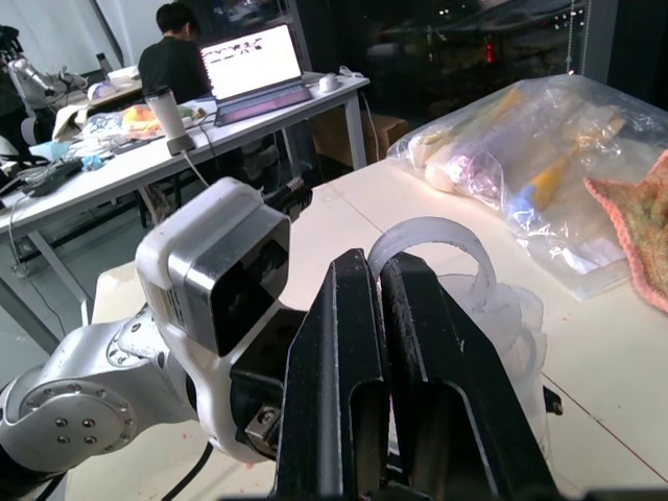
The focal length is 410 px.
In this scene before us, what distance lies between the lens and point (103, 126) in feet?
4.772

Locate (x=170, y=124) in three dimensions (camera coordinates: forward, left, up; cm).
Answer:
(131.5, 50.9, 39.8)

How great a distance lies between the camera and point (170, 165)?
4.004 ft

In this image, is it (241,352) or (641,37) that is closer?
(241,352)

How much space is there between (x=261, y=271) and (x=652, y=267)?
391mm

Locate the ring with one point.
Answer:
[434, 245]

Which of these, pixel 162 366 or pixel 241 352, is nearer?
pixel 241 352

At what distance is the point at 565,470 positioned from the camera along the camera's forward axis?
269 millimetres

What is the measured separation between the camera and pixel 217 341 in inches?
5.20

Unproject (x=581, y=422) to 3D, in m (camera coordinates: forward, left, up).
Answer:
(0.291, -0.180, -0.124)

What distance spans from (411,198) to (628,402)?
1.208ft

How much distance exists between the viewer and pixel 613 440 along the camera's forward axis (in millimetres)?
276

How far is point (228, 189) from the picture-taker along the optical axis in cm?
13.8

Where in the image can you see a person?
(172, 51)

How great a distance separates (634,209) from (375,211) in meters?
0.303

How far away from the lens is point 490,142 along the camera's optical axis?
546 millimetres

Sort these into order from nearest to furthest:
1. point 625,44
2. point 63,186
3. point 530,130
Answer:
point 530,130, point 625,44, point 63,186

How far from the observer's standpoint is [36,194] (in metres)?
1.191

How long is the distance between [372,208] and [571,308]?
30.3 cm
